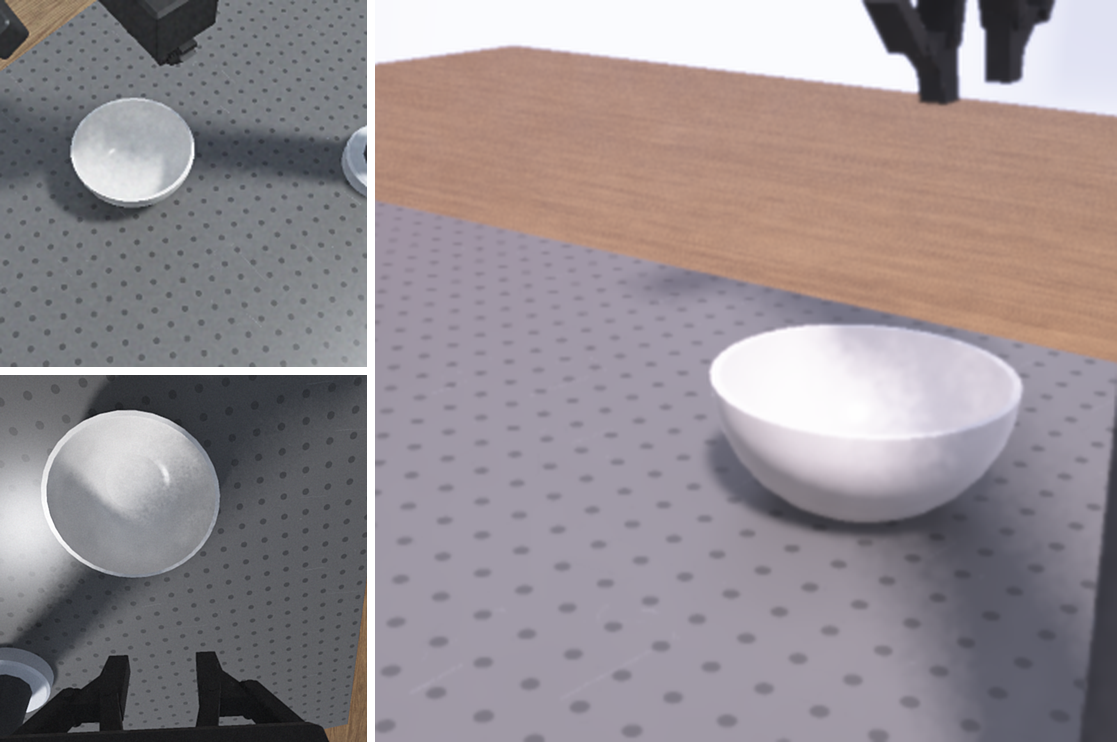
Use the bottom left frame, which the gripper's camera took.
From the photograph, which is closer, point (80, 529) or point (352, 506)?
point (80, 529)

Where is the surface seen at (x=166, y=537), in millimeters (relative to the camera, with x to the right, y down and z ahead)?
(-14, -18, 278)

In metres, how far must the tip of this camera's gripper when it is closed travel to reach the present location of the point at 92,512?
0.160

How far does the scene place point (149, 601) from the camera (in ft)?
1.110

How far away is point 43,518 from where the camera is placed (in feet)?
0.918

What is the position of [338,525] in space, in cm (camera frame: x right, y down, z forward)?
(14.9, -3.2, 31.5)

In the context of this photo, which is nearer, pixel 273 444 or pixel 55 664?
pixel 273 444

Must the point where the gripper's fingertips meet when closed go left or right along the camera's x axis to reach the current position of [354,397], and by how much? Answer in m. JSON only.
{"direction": "right", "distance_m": 0.142}

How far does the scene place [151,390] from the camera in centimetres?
23.8

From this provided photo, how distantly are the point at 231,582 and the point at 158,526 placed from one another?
103 mm

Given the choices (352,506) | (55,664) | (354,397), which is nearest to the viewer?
(354,397)

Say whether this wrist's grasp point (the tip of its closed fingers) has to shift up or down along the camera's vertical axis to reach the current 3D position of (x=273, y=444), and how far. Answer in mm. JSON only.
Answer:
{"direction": "up", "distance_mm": 140}

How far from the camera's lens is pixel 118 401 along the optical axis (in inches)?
9.43

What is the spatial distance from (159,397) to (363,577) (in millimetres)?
275

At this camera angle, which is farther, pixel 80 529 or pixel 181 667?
pixel 181 667

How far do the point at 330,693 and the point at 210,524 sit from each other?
13.88 inches

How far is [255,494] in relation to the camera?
0.289 meters

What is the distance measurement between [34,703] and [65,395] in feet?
1.057

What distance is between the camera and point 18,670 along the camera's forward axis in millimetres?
342

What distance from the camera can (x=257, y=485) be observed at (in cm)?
28.5

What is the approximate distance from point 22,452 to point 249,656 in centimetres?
32.0

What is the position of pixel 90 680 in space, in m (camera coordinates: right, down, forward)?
(-0.110, 0.144, 0.390)

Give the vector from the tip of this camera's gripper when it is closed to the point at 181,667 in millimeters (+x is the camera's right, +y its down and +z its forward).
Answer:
(8, 84, 246)

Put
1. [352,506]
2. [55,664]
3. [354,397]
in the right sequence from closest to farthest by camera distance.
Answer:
[354,397]
[352,506]
[55,664]

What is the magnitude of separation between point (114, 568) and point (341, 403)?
219 millimetres

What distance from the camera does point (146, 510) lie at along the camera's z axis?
281 mm

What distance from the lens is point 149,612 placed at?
0.347 meters
